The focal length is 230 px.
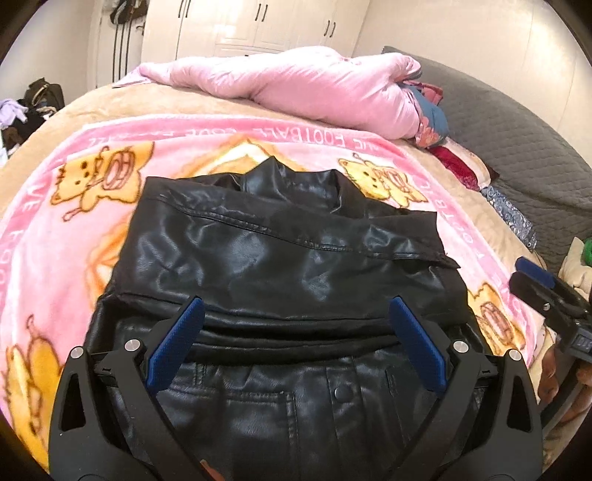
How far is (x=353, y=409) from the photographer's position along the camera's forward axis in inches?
5.76

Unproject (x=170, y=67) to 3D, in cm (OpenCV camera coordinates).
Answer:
(-67.2, -89.8, 83.0)

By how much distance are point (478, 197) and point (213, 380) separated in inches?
42.09

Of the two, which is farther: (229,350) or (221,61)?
(221,61)

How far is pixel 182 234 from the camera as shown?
204 mm

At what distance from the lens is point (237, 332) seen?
16.6 centimetres

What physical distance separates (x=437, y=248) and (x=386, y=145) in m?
0.494

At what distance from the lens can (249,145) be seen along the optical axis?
442 millimetres

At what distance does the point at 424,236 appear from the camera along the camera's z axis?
0.975 ft

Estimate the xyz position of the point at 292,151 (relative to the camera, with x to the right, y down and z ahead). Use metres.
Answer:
(-0.006, -0.181, 0.469)

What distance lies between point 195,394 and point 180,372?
23 millimetres

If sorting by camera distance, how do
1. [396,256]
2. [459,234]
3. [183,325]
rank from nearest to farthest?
[183,325], [396,256], [459,234]

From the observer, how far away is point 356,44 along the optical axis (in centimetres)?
196.8

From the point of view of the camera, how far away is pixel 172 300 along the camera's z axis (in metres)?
0.160

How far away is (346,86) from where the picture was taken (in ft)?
2.039

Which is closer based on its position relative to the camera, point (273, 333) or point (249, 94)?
point (273, 333)

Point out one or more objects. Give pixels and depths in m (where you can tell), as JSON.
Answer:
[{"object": "rolled pink duvet", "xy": [306, 85], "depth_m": 0.637}, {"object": "grey quilted cover", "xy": [518, 130]}, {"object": "pink cartoon blanket", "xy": [49, 236]}, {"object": "black leather jacket", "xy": [281, 259], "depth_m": 0.221}]

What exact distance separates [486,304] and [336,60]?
2.724 ft
